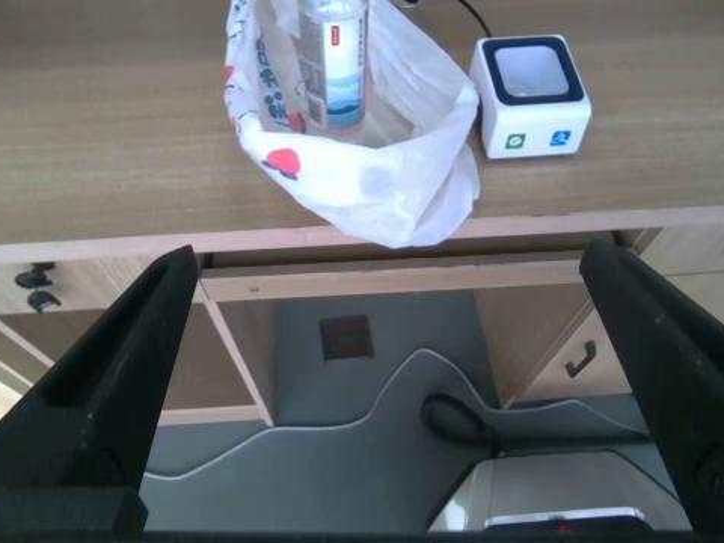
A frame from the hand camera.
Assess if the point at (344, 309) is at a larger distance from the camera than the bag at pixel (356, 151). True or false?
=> True
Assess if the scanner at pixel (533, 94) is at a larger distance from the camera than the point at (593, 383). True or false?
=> False
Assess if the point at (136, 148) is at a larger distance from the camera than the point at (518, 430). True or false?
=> False
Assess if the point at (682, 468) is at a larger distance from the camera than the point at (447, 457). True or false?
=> False
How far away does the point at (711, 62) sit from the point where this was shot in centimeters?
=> 60.3
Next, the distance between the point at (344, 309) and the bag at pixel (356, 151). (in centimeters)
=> 81.1
